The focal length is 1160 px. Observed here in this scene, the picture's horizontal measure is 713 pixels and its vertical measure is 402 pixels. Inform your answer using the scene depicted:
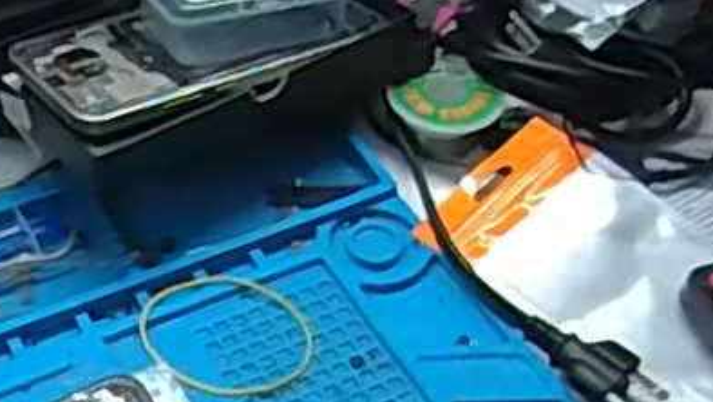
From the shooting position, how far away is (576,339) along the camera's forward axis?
0.469 m

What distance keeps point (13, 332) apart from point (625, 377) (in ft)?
0.797

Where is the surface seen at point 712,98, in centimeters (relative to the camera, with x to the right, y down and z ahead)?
(17.0, -4.9, 59.4)

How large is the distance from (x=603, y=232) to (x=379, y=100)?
12.3 cm

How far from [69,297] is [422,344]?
149 millimetres

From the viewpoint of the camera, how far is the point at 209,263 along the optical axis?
0.499m

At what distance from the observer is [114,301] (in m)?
0.480

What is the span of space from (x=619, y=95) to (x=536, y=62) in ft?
0.162

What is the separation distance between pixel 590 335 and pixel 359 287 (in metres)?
0.096

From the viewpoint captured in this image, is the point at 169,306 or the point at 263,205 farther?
the point at 263,205

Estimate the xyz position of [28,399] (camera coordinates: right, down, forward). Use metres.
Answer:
(-0.127, 0.077, 0.438)

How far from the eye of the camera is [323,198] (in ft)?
1.764

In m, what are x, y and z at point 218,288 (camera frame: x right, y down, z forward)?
(-0.059, 0.037, 0.492)

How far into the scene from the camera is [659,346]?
49.0 cm

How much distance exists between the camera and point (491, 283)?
19.54 inches

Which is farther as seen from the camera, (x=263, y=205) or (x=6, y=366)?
(x=263, y=205)

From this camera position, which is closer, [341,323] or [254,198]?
[341,323]

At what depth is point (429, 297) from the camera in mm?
501

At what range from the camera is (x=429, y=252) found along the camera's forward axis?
0.515 meters

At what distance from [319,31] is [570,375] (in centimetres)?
19.1

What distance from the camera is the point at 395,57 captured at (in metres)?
0.559
